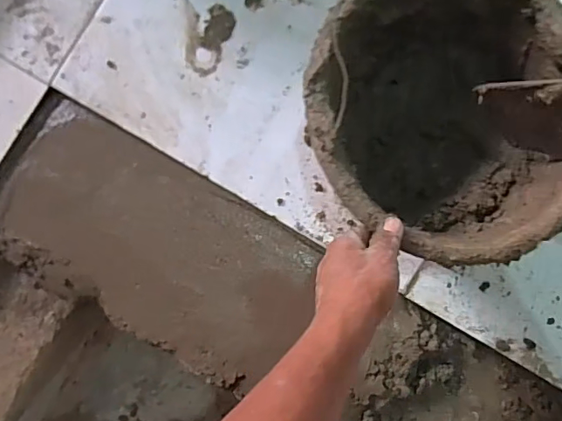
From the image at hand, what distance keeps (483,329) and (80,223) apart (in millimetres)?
532

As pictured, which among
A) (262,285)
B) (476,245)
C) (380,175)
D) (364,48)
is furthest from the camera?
(262,285)

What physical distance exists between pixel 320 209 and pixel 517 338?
1.025 feet

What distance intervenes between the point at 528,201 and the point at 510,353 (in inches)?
9.37

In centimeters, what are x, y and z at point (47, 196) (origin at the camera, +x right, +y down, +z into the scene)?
(-27.7, -1.2, 69.2)

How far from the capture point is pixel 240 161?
665 mm

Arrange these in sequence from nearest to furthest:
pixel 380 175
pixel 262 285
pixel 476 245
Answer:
pixel 476 245 → pixel 380 175 → pixel 262 285

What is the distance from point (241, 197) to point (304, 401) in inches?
15.14

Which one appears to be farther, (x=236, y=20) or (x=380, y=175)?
(x=236, y=20)

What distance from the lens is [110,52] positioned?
690mm

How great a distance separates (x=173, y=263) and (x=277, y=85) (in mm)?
261

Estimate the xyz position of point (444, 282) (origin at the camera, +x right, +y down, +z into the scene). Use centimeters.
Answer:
(21.5, 9.5, 63.2)

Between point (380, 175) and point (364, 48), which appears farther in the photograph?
point (380, 175)

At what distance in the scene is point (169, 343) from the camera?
66.6 cm

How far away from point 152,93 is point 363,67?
27.5 cm

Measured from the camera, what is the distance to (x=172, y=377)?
0.986 m

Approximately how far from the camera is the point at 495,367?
65.5 centimetres

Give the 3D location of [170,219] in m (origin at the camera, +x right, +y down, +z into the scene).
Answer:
(-0.132, 0.016, 0.676)

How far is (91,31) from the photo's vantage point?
694 millimetres

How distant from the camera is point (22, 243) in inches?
27.17

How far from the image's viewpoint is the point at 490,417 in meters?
0.651

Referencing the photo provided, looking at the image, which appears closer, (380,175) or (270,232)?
(380,175)

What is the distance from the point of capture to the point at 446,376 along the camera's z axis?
2.113ft
